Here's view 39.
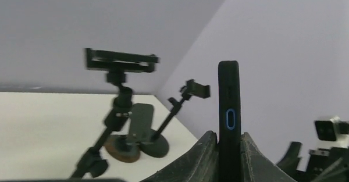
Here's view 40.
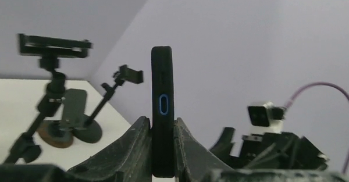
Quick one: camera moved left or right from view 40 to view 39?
Left.
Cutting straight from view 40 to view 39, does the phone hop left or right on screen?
Right.
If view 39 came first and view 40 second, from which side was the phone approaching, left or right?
Right.
